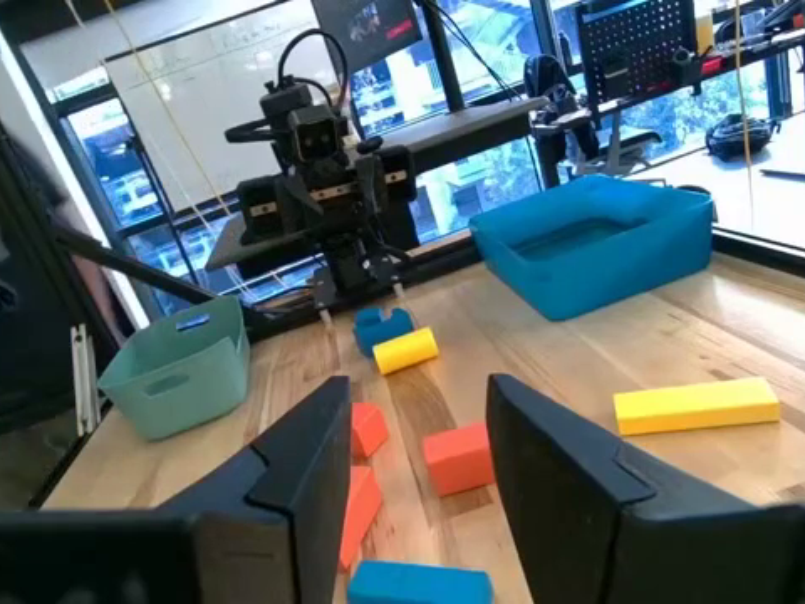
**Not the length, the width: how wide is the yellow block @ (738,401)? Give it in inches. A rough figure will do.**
The real-world width of the yellow block @ (738,401) is close to 1 inch.

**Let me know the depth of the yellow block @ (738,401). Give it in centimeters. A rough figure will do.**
In this image, the depth of the yellow block @ (738,401) is roughly 33 centimeters.

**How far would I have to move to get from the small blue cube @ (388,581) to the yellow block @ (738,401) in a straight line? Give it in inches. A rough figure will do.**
The actual distance between the small blue cube @ (388,581) and the yellow block @ (738,401) is close to 9 inches.

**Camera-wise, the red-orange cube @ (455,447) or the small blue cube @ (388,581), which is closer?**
Of the small blue cube @ (388,581) and the red-orange cube @ (455,447), the one nearer the lens is the small blue cube.

